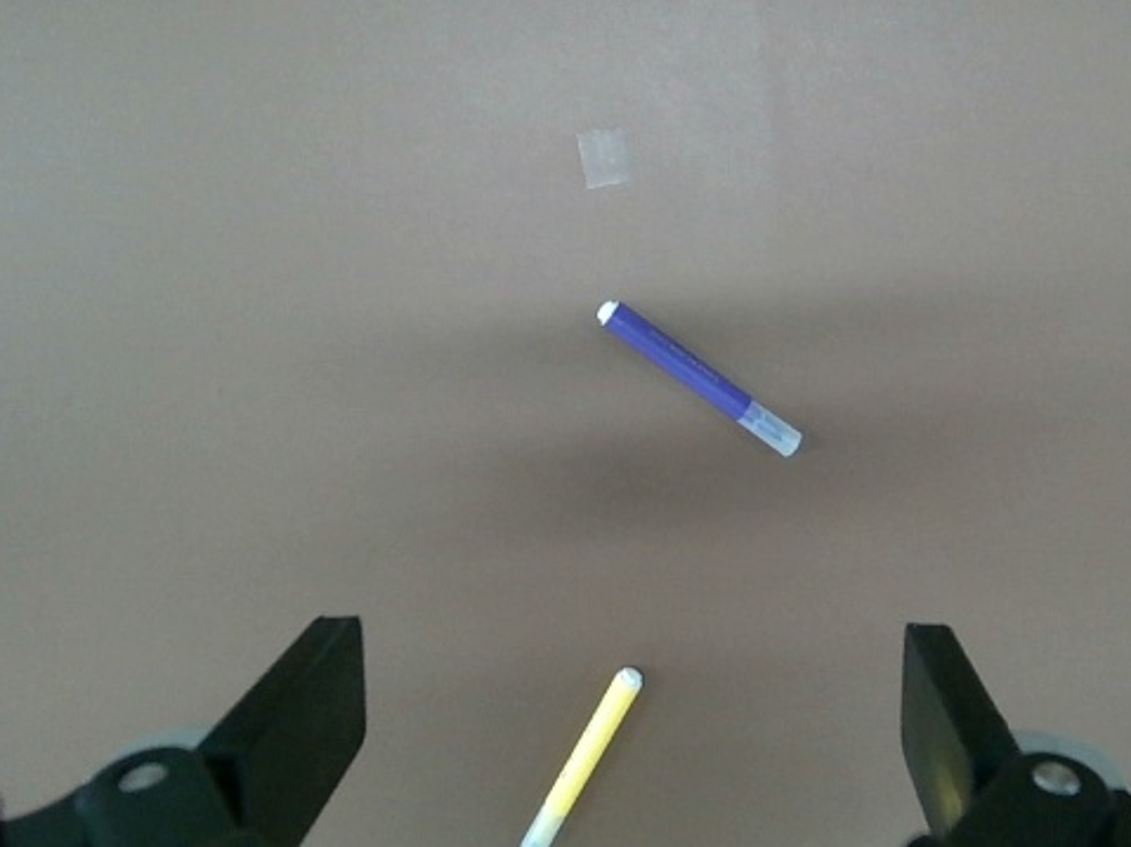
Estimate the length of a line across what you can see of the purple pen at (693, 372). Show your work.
True size ≈ 13.5 cm
Endpoints: (603, 307), (798, 448)
Size in the image = √((798 − 603)² + (448 − 307)²) = 241 px
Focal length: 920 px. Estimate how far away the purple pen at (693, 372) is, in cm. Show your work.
Depth = focal length × true size / size in the image = 920 × 13.5 / 241 = 51.5 cm
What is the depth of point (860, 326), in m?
0.51
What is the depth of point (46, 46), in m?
0.49
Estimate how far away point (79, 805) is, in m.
0.10
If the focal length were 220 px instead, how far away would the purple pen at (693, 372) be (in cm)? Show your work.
Depth = focal length × true size / size in the image = 220 × 13.5 / 241 = 12.3 cm
